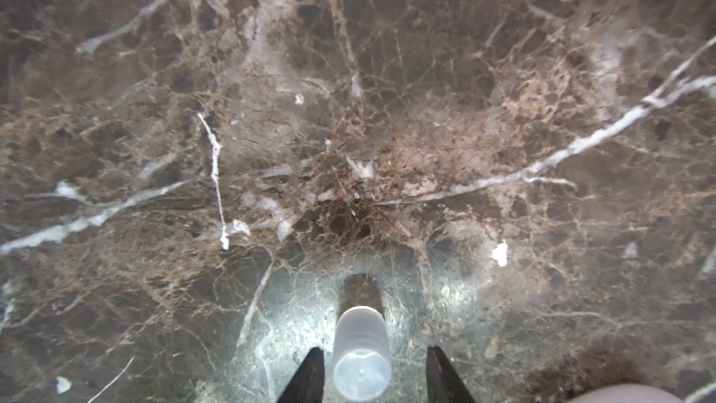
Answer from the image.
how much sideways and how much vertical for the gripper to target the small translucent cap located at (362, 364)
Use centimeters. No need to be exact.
0 cm left, 2 cm down.

